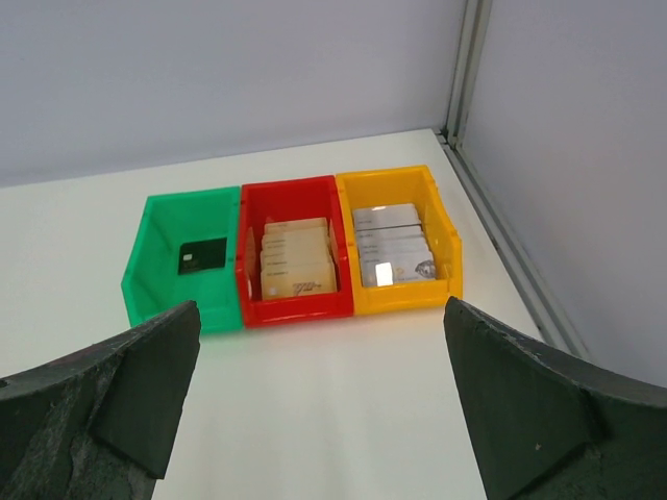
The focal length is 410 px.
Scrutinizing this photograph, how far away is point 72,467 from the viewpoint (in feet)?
0.240

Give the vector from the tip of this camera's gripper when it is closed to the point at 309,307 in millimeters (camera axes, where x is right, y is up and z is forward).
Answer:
(-23, -39, 293)

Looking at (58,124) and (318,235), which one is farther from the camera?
(58,124)

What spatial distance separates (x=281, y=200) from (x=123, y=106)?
318mm

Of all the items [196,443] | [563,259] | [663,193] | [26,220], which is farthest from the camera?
[26,220]

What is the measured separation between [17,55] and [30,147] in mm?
149

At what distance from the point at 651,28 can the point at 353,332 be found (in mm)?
386

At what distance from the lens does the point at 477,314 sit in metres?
0.125

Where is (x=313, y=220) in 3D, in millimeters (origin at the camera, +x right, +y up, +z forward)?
(-27, 44, 539)

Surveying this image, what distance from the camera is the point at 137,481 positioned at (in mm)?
98

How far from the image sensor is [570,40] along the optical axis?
0.421 meters

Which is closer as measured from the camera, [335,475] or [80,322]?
[335,475]

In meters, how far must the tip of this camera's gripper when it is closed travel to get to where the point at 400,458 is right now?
0.290

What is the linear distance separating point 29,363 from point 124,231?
210mm

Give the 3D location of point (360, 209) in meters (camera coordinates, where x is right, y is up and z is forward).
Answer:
(0.035, 0.057, 0.538)

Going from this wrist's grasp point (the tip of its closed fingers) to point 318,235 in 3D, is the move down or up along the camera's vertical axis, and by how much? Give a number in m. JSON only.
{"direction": "up", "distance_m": 0.042}

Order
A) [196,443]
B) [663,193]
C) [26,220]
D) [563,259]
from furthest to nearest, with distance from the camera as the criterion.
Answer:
1. [26,220]
2. [563,259]
3. [196,443]
4. [663,193]

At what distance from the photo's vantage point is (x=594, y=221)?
1.403 ft

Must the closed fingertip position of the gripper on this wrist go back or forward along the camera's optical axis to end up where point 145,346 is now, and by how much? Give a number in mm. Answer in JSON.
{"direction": "back", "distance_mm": 47}

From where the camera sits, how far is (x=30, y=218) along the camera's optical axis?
2.050 ft

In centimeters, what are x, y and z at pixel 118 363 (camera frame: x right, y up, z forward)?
(-4.7, -2.4, 8.9)

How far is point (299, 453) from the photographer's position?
0.382 m

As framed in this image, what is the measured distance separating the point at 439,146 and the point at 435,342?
1.215ft

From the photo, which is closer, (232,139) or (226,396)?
(226,396)

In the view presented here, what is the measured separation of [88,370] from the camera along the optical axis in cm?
8.2

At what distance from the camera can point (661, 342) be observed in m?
0.370

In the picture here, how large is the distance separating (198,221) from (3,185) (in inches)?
16.48
